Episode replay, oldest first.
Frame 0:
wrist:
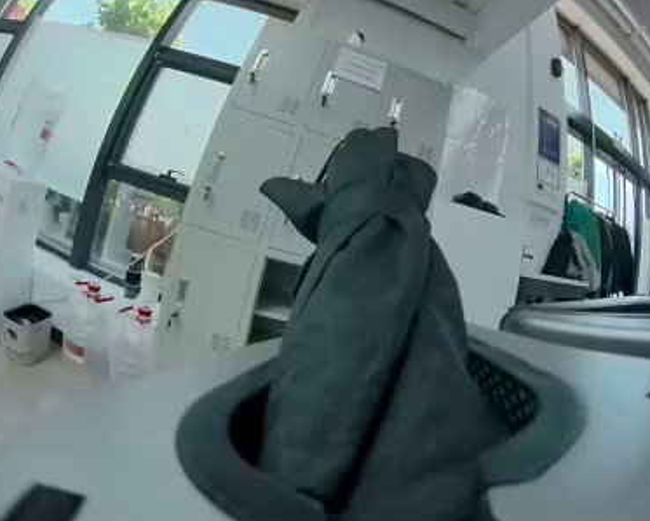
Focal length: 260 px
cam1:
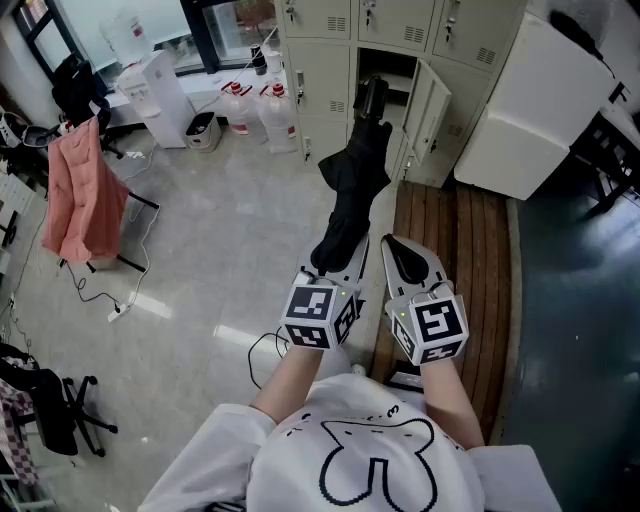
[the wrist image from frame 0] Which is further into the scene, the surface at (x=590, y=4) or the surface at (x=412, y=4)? The surface at (x=590, y=4).
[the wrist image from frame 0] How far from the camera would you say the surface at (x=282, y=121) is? Roughly 0.88 m.
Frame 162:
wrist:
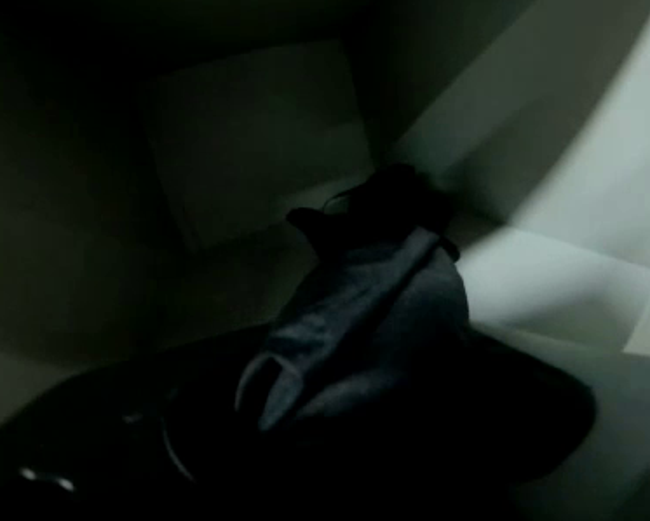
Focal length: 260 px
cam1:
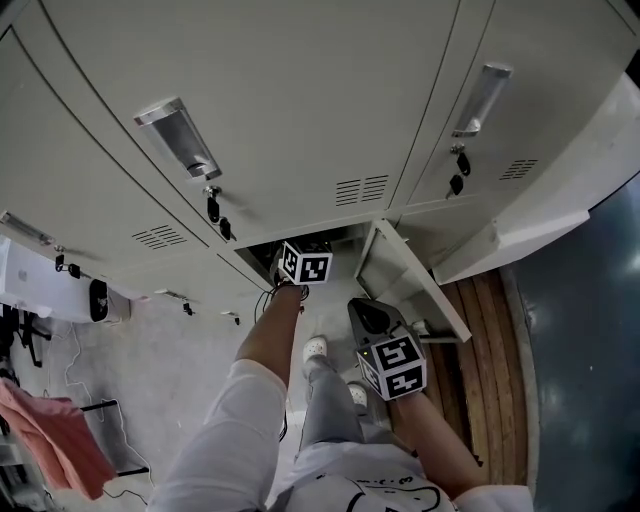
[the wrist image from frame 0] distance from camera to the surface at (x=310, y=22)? Roughly 1.21 m.
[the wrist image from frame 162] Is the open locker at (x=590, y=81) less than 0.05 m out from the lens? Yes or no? No.
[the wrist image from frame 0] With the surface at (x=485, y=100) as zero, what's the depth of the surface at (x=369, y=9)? Roughly 0.21 m.
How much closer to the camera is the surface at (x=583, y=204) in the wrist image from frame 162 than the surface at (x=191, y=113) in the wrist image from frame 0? 1.37 m.
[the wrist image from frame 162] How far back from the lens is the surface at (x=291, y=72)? Roughly 0.30 m.
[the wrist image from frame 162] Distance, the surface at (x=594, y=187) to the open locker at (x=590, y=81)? Roughly 0.06 m.
